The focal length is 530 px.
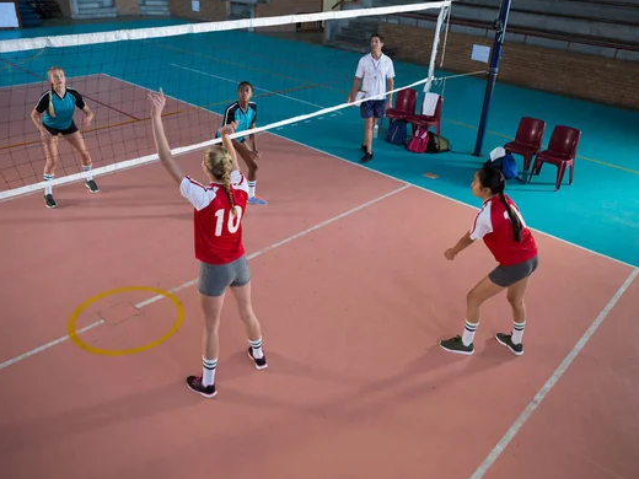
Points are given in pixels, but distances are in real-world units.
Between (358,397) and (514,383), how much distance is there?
1.46 metres

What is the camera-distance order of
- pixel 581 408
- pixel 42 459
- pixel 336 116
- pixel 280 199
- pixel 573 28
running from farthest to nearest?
pixel 573 28, pixel 336 116, pixel 280 199, pixel 581 408, pixel 42 459

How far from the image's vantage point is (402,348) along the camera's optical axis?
17.0ft

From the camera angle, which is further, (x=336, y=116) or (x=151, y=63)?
(x=151, y=63)

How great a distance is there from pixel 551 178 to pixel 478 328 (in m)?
4.88

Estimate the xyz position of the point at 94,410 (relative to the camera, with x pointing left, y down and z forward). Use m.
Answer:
(1.84, 1.40, 4.29)

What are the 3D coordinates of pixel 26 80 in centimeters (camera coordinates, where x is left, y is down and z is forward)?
(786, -427, 1407)

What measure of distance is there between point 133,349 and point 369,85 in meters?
6.03

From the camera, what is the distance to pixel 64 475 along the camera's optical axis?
375cm

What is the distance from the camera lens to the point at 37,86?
13.4 m

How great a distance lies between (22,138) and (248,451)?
28.3 feet

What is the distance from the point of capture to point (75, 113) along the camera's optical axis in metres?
11.4

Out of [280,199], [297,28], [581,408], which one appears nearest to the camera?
[581,408]

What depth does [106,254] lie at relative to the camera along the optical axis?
6377mm

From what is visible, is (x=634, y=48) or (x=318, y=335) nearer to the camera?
(x=318, y=335)

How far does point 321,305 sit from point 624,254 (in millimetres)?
4248

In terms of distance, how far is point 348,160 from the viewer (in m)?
9.61

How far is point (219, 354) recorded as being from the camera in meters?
4.96

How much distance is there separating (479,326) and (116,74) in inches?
517

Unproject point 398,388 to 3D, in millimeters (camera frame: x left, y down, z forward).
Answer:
(-703, 1324, 4695)

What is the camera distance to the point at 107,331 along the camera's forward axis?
5.16m

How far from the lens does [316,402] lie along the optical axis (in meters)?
4.50

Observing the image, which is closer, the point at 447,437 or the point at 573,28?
the point at 447,437
